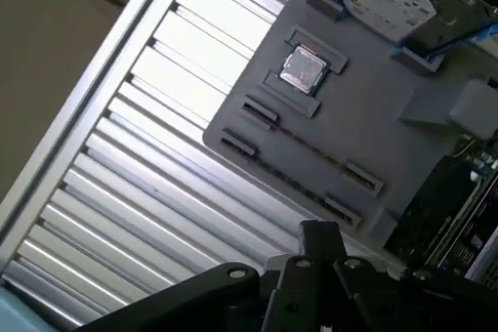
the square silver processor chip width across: 35 millimetres.
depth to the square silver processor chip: 359 millimetres.
